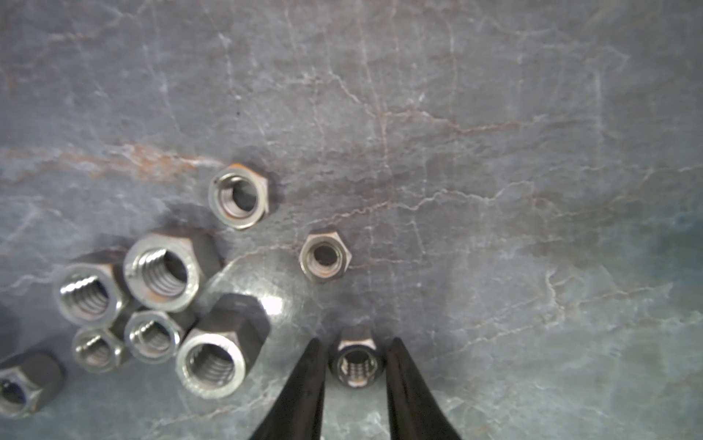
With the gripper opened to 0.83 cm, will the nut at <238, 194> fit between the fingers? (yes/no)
No
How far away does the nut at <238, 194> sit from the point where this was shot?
3.4 in
